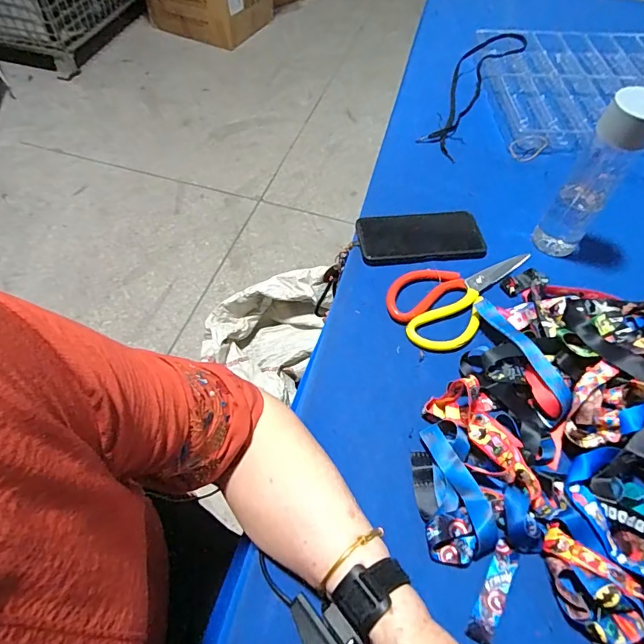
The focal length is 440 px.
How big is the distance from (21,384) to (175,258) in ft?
4.58

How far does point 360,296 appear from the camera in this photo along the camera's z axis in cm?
55.3

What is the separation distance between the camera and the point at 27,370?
216 mm

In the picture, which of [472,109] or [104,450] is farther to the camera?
[472,109]

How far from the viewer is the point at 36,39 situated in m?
2.00

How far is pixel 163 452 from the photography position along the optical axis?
31.2 centimetres

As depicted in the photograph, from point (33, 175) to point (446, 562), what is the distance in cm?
196.8

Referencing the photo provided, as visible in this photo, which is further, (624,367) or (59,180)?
(59,180)

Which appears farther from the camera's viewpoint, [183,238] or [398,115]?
[183,238]

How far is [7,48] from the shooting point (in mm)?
2094

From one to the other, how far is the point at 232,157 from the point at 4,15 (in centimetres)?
121.3

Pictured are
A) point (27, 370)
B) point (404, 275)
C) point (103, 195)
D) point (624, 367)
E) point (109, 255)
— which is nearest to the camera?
point (27, 370)

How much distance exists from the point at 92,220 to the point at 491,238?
4.956 ft

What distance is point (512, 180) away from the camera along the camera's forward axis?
26.87 inches

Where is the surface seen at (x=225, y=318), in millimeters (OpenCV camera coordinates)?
(-232, -8, 1063)

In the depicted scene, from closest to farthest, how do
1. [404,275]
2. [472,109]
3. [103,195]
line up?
[404,275], [472,109], [103,195]

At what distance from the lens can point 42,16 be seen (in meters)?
1.89

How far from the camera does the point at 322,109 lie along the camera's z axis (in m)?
2.16

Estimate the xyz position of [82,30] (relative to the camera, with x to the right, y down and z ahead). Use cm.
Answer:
(-113.8, -138.2, 210.0)

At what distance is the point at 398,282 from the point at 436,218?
142 millimetres

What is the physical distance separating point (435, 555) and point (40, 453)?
324 millimetres

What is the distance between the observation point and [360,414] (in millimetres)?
463

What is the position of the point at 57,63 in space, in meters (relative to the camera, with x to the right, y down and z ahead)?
(-1.254, -1.222, 2.093)
